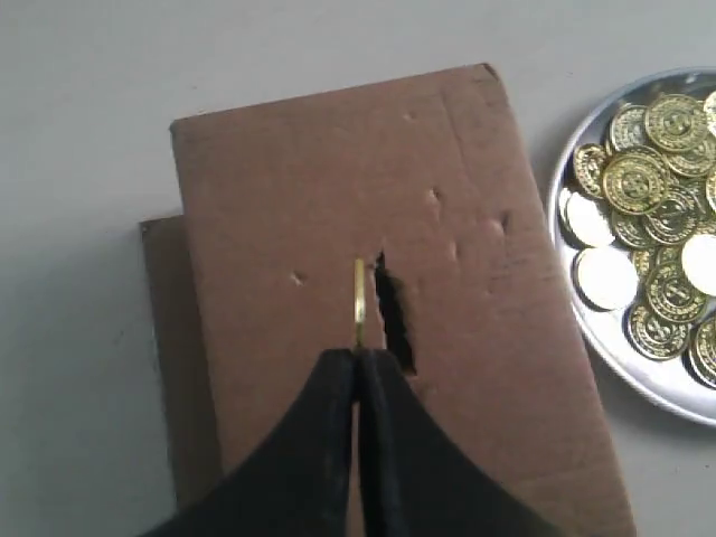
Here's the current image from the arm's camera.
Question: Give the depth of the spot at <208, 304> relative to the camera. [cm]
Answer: approximately 20.1 cm

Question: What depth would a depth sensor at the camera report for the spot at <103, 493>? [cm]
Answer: approximately 28.9 cm

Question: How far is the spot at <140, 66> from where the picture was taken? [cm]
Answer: approximately 33.8 cm

